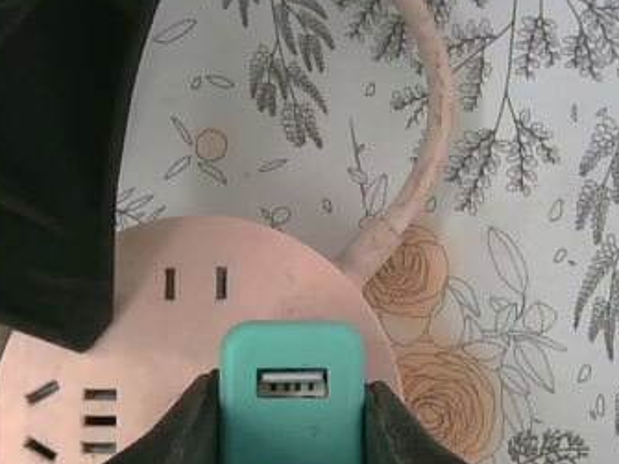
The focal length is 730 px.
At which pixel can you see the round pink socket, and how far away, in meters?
(89, 416), 0.174 meters

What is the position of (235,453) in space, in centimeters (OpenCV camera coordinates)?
(-1.3, 3.9, 12.4)

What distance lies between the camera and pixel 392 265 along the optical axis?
209mm

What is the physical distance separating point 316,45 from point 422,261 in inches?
2.76

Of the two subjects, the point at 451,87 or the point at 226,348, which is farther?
the point at 451,87

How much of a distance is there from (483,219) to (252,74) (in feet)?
0.259

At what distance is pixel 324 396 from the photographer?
12.7 centimetres

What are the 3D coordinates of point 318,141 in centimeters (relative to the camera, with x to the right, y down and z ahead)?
(0.3, -2.6, 21.4)

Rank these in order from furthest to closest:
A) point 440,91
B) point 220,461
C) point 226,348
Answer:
point 440,91 > point 226,348 > point 220,461

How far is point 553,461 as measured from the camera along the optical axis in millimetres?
204

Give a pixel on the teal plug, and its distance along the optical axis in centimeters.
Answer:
(292, 435), 12.5 centimeters

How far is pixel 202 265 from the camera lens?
178mm

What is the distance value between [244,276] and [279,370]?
0.052m

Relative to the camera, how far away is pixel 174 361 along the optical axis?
6.87 inches

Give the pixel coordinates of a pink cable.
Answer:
[436, 104]

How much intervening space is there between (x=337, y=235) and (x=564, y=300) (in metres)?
0.069

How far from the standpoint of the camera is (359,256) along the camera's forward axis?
0.194m

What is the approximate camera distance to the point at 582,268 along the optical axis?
212mm

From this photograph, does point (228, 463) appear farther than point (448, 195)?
No

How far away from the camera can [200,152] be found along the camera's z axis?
212mm
